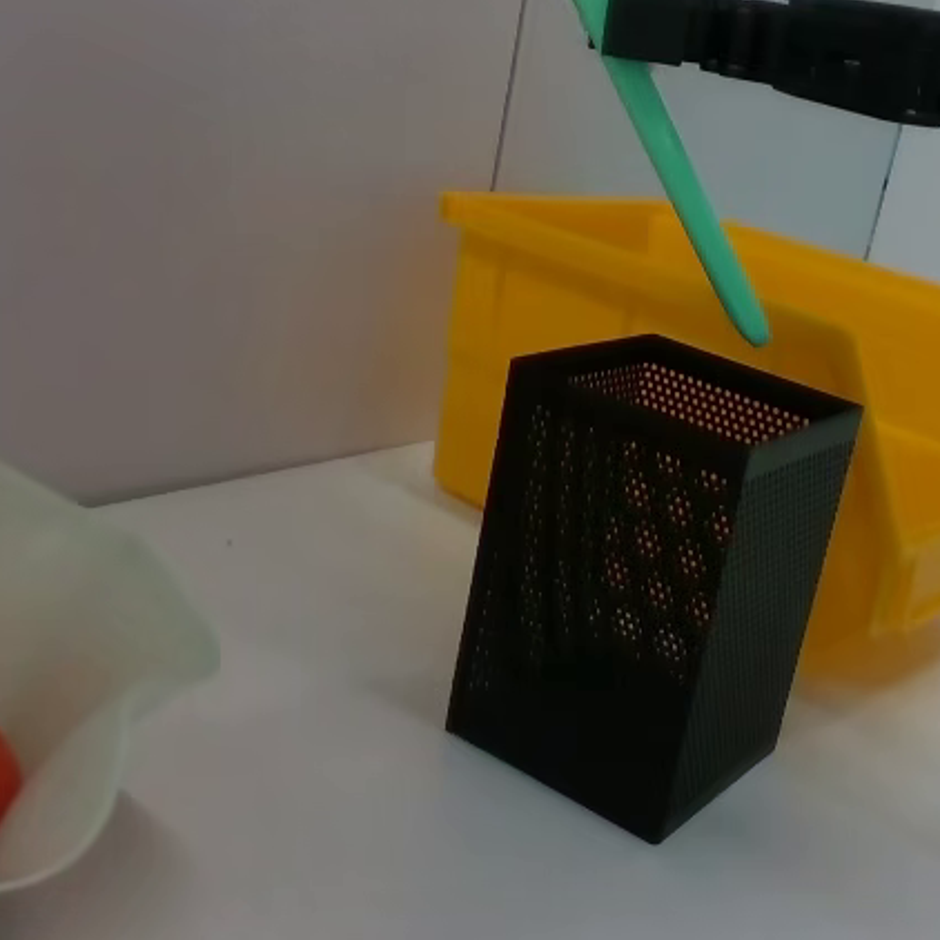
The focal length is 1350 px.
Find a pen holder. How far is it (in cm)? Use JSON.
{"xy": [664, 482], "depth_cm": 32.6}
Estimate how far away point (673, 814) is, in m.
0.344
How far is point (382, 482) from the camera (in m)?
0.546
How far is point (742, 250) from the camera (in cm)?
58.3
